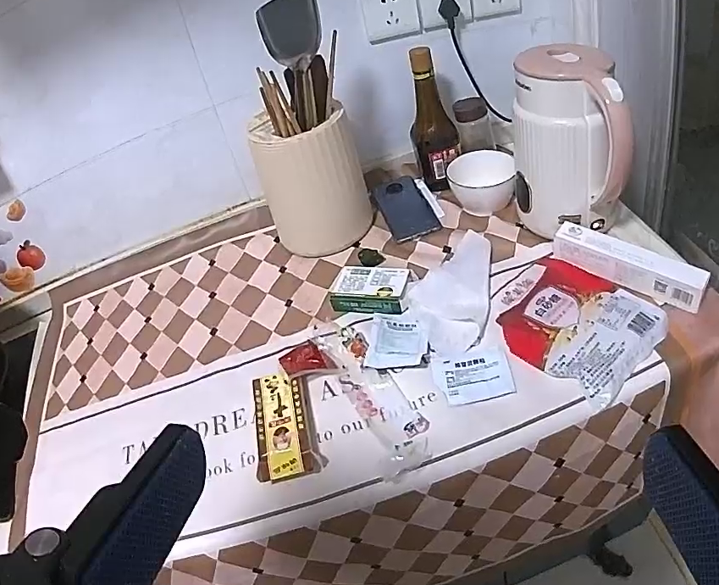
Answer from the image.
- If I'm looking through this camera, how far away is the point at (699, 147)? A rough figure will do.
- 662 mm
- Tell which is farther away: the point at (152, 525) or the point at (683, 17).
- the point at (683, 17)
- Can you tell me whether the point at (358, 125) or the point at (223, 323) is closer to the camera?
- the point at (223, 323)
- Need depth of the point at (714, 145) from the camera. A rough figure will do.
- 630 mm
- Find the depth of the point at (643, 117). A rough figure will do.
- 684 mm
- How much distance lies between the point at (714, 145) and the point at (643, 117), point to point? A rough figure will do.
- 121 mm
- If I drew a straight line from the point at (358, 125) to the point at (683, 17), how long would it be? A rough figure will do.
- 498 mm
